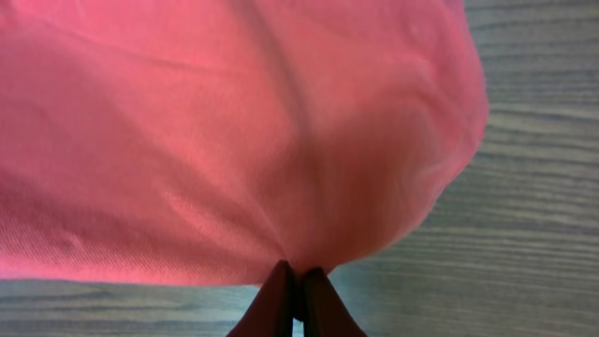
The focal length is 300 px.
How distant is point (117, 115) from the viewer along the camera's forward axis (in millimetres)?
216

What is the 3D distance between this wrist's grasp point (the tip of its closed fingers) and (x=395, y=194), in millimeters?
113

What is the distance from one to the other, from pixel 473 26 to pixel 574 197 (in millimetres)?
125

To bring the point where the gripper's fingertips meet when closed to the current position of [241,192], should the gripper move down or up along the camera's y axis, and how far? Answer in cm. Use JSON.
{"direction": "up", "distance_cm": 1.9}

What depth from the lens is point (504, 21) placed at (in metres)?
0.18

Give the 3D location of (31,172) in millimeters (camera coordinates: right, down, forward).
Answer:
(-195, 4, 221)

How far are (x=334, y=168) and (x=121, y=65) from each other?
16.8 centimetres

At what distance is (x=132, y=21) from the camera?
0.682ft

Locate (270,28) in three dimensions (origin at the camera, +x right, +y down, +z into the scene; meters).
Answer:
(-0.017, -0.090, 0.196)

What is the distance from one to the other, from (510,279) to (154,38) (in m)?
0.29

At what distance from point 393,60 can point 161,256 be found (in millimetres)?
199

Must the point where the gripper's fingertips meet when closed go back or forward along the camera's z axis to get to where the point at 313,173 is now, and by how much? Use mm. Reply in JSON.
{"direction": "forward", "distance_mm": 95}

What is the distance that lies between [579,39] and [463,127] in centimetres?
8.2

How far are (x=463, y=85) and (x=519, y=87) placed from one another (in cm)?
3.5

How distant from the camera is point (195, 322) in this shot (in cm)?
23.7

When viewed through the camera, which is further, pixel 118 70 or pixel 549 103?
pixel 118 70

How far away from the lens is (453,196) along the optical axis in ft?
0.65

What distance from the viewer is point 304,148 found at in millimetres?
194

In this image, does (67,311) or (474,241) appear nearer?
(474,241)

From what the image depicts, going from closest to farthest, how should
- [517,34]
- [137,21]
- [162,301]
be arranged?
1. [517,34]
2. [137,21]
3. [162,301]

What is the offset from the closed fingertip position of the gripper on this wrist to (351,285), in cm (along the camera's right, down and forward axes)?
(3.9, 5.0, 12.1)

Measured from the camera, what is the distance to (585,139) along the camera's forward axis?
185 millimetres

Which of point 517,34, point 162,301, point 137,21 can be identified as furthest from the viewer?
point 162,301

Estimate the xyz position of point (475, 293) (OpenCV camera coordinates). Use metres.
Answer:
(0.121, 0.085, 0.203)

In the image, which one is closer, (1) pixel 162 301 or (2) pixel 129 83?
(2) pixel 129 83

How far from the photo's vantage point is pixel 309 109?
197 mm

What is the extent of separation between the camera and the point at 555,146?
187 mm
